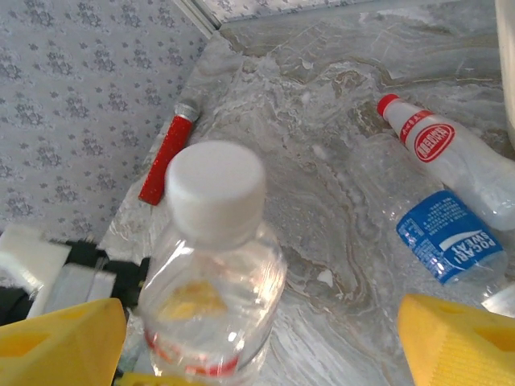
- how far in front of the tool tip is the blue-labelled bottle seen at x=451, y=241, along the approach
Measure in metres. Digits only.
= 0.154
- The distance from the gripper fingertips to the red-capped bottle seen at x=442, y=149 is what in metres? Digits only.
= 0.288
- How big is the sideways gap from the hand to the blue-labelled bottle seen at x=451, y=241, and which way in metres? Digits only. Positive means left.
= -0.165
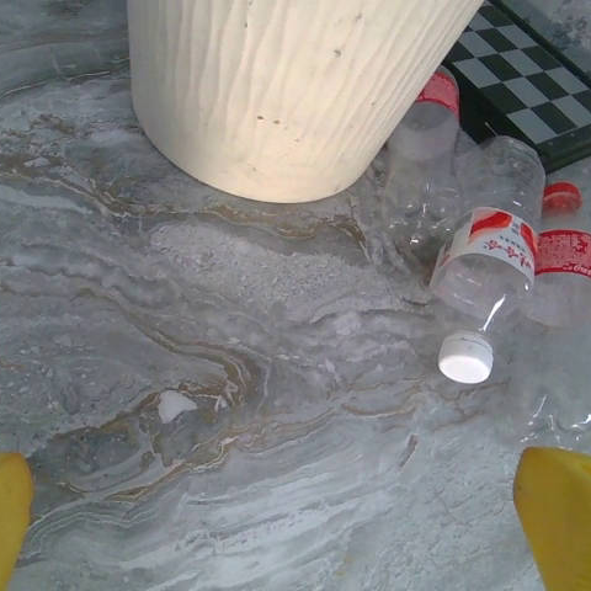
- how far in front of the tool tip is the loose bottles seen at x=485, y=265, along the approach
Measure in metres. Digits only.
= 0.234
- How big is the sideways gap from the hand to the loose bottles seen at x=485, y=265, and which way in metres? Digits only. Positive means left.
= -0.146
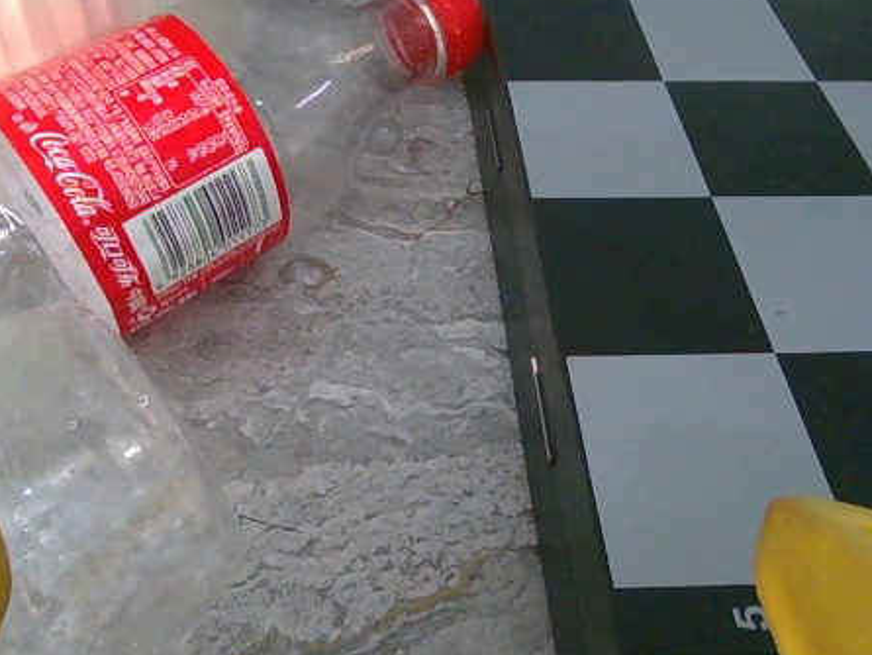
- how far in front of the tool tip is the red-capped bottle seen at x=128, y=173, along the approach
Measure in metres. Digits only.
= 0.073
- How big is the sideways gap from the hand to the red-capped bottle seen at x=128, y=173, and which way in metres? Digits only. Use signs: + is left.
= 0.049
